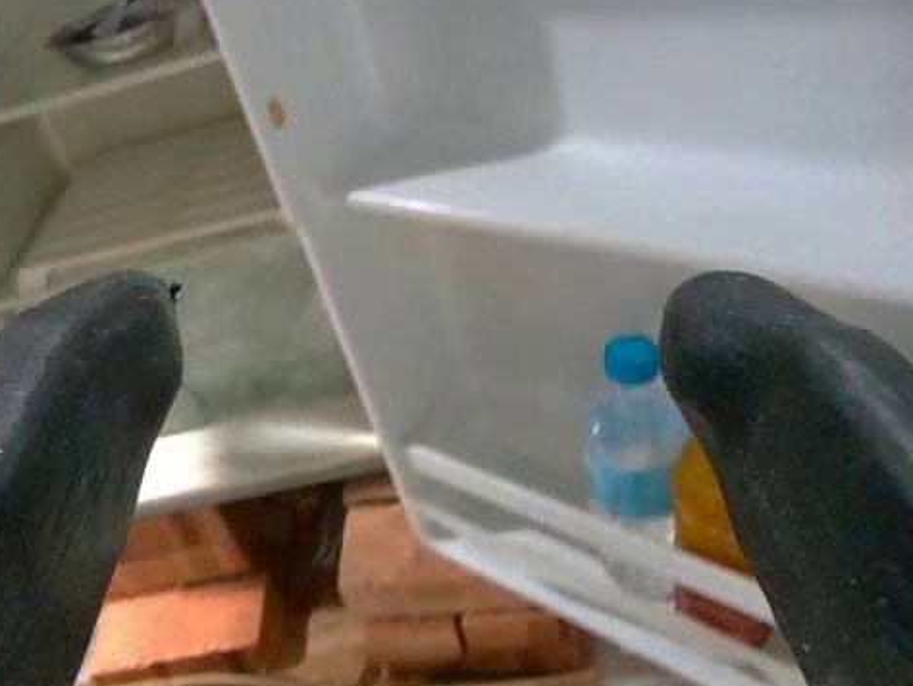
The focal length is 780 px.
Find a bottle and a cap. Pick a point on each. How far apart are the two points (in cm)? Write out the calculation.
Bottle: pixel (636, 436), depth ~ 44.5 cm
Cap: pixel (632, 359), depth ~ 42.5 cm
Difference across the image ~ 4.7 cm
Depth difference = 44.5 - 42.5 = 2.0 cm
Total distance = sqrt(difference across the image**2 + depth difference**2) = sqrt(4.7**2 + 2.0**2) = 5.1 cm
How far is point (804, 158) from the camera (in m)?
0.327
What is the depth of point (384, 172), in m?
0.439
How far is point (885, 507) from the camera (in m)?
0.064
